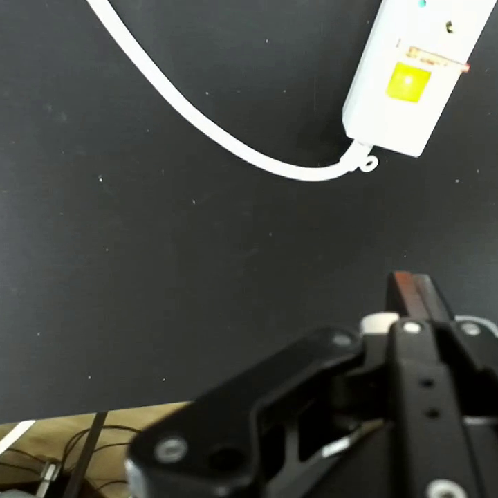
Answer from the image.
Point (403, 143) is 4.0 cm above the table.
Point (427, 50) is 3.8 cm above the table.
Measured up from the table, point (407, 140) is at 3.9 cm.
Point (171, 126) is 0.0 cm above the table.
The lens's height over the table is 32.1 cm.
